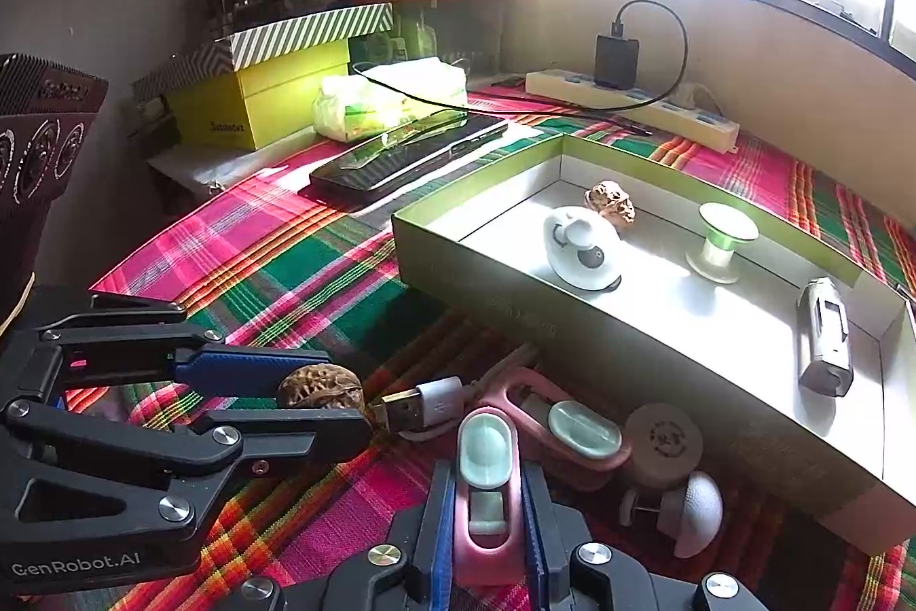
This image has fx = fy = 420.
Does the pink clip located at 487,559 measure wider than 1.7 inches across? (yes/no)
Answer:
No.
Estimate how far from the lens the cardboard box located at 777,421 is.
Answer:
101 millimeters.
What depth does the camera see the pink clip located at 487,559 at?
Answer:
98 millimeters.
